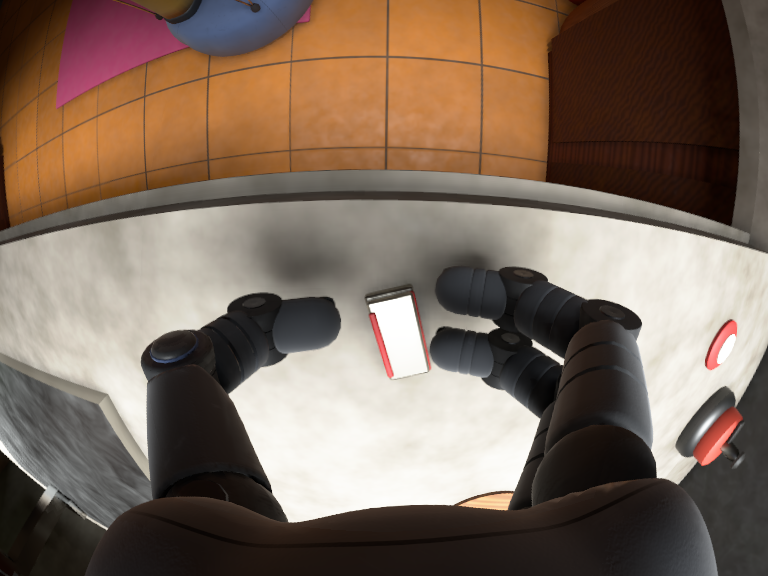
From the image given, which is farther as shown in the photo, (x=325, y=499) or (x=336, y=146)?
(x=336, y=146)

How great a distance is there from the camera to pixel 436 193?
20.4cm

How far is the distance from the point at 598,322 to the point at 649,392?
0.898ft

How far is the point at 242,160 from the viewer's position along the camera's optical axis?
938 millimetres

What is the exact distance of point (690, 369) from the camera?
21.8 centimetres

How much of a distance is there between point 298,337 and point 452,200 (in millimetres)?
110

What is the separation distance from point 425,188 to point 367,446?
0.671ft

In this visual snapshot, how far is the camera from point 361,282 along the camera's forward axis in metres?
0.174

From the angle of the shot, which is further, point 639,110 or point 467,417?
point 639,110

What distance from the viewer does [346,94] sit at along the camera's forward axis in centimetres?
86.6

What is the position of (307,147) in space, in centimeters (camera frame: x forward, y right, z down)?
(93.2, -25.3, -46.4)

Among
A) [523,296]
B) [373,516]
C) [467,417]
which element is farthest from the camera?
[467,417]

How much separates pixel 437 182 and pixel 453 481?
0.267 metres

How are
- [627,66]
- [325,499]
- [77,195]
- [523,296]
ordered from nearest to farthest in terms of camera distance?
[523,296] < [325,499] < [627,66] < [77,195]

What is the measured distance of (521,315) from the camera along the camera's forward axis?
107 mm

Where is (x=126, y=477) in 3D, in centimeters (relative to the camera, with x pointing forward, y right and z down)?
(25.7, -34.5, 25.4)

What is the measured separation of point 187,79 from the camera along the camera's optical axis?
799mm

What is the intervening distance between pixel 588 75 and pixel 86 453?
135.9cm

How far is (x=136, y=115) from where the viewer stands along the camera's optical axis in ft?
2.714

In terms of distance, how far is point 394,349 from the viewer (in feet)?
0.586

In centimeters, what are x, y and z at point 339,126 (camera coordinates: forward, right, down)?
(90.9, -14.5, -52.5)

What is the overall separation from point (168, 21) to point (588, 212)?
116.9 centimetres
